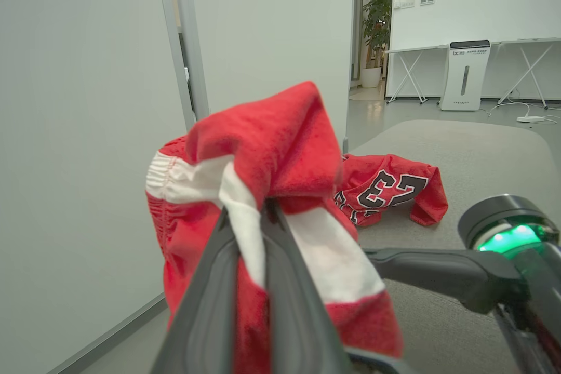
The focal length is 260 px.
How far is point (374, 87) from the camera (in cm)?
420.7
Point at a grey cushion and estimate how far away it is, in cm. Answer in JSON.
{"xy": [491, 159], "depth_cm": 61.0}
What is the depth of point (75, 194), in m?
0.494
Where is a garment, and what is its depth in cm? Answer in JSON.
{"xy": [387, 181], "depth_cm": 42.1}
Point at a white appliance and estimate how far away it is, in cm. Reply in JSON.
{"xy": [468, 52], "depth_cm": 223.8}
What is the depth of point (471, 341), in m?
0.298
